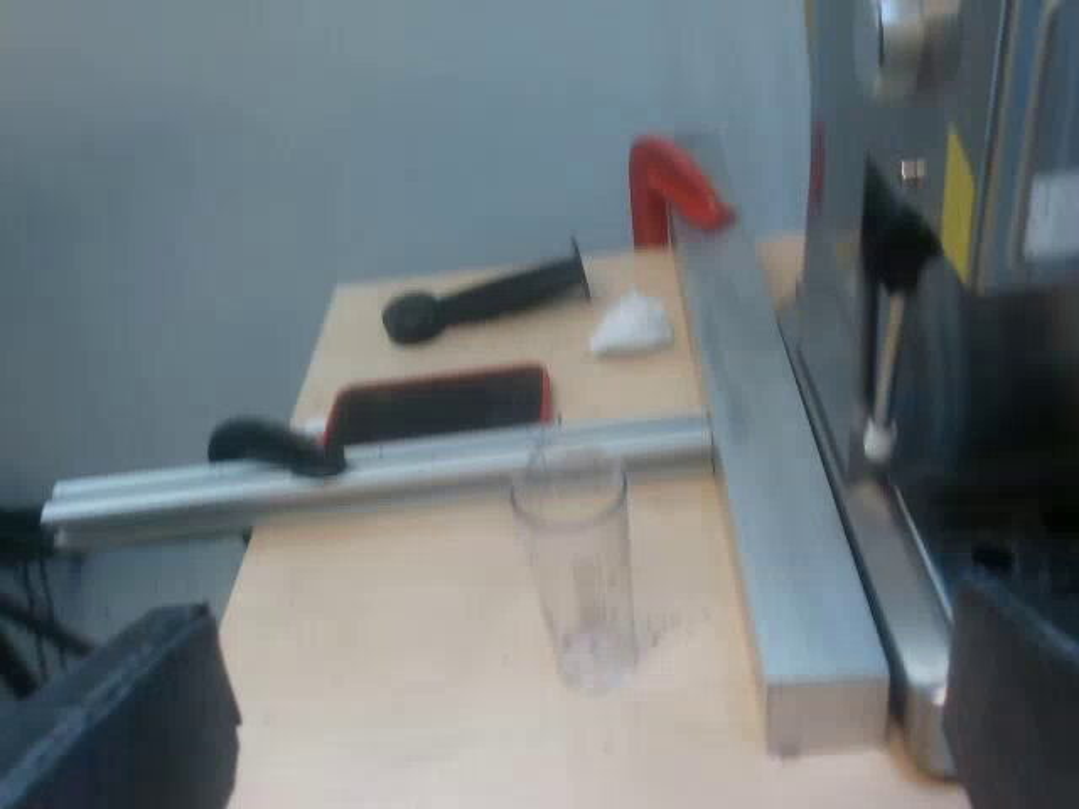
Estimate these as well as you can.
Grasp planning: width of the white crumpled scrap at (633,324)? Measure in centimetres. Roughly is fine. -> 5 cm
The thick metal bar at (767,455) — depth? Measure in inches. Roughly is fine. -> 21 in
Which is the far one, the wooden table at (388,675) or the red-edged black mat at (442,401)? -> The red-edged black mat
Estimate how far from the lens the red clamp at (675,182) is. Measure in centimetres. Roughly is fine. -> 73 cm
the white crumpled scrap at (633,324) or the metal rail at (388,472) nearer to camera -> The metal rail
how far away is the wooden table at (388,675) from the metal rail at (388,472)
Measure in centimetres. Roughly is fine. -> 13 cm
